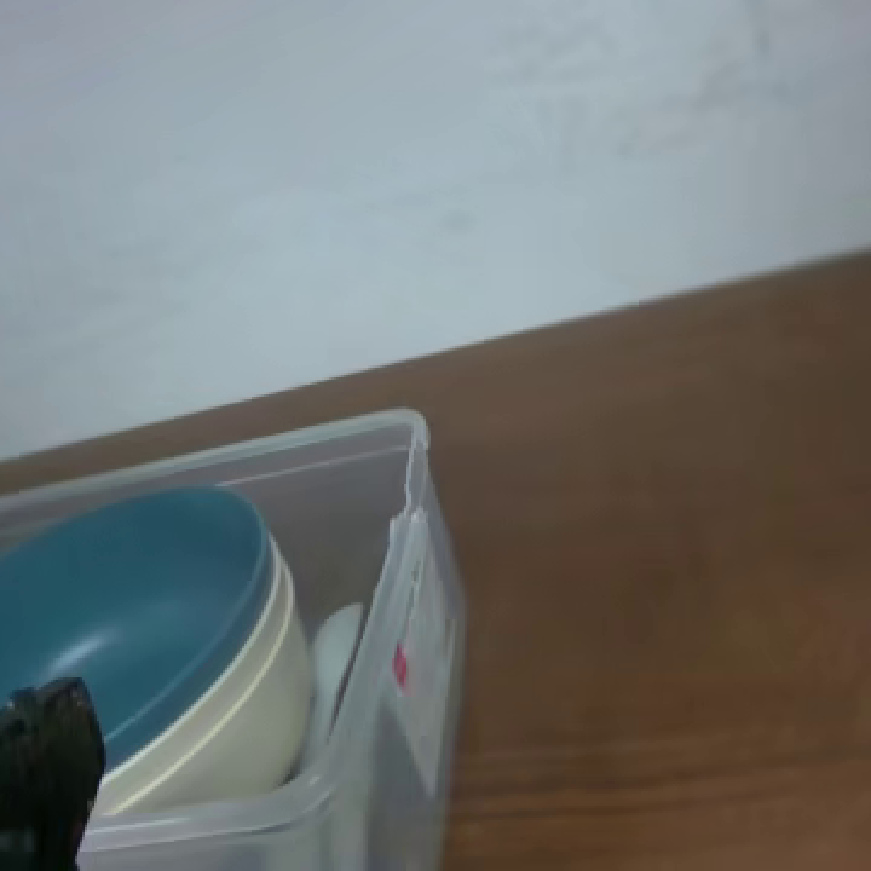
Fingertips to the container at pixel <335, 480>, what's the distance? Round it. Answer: ~25 centimeters
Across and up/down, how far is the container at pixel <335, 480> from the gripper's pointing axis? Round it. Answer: left: 6 centimeters and down: 9 centimeters
